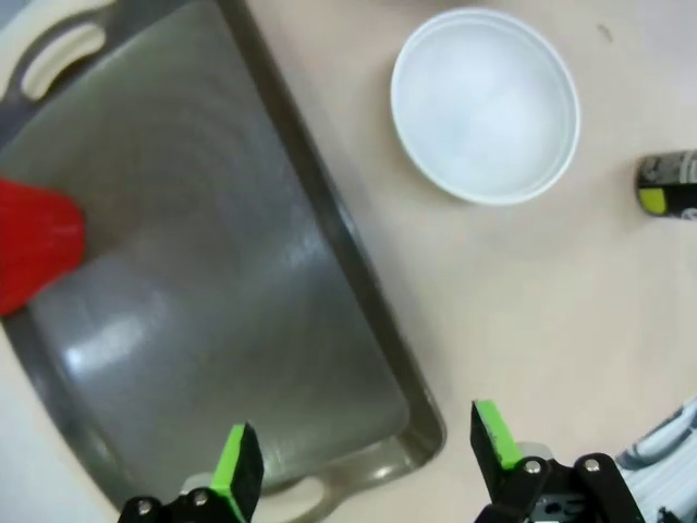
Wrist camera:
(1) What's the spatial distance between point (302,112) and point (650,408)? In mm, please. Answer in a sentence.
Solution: Between point (302,112) and point (650,408), the distance is 390 mm.
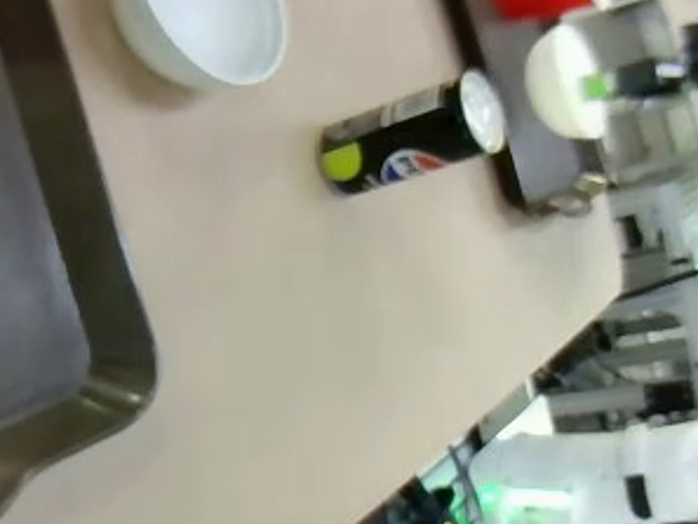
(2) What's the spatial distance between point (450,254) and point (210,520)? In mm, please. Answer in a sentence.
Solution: Between point (450,254) and point (210,520), the distance is 342 mm.
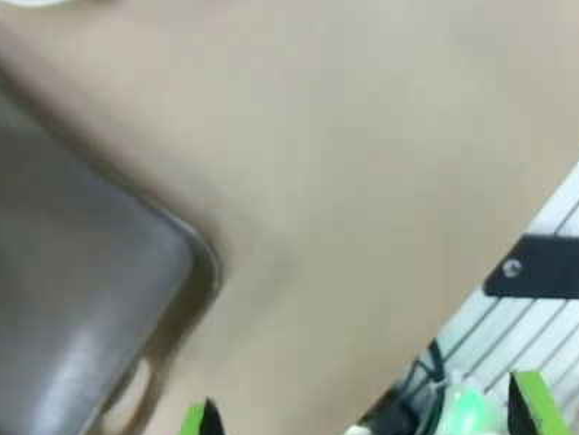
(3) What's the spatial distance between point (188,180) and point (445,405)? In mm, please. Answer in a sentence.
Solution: Between point (188,180) and point (445,405), the distance is 335 mm.
